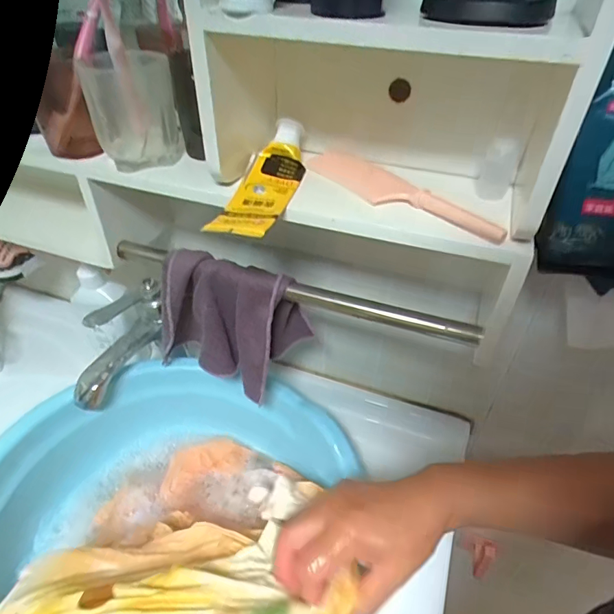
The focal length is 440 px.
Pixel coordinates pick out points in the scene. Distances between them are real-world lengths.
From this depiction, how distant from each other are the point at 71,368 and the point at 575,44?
27.70 inches

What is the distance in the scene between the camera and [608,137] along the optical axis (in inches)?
10.36

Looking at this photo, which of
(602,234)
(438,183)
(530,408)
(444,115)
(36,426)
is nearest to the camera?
(602,234)

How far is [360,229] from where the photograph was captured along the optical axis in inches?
13.29

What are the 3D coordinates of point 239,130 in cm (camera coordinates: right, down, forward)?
(-6.3, -16.5, 41.3)

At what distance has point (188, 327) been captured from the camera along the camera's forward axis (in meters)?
0.53

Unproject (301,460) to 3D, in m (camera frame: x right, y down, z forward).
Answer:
(-0.007, 0.190, 0.547)

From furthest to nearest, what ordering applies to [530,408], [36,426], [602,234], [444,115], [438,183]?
[530,408] → [36,426] → [438,183] → [444,115] → [602,234]

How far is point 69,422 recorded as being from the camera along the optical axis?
484 millimetres

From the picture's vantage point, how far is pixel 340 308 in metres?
0.42

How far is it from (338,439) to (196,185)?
0.32 meters

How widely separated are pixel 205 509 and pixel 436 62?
51.0 cm

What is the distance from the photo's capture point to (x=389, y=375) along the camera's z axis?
593mm

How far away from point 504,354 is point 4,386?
711mm

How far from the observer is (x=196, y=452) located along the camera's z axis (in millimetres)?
570

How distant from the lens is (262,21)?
10.74 inches

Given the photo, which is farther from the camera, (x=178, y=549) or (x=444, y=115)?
(x=178, y=549)

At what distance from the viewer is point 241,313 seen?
44.1 cm

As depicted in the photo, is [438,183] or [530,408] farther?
[530,408]

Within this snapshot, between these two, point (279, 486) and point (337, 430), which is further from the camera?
point (337, 430)

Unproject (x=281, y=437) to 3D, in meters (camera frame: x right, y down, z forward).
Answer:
(-0.032, 0.167, 0.563)

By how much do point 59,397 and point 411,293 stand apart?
0.41 m

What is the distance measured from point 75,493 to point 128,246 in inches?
12.21
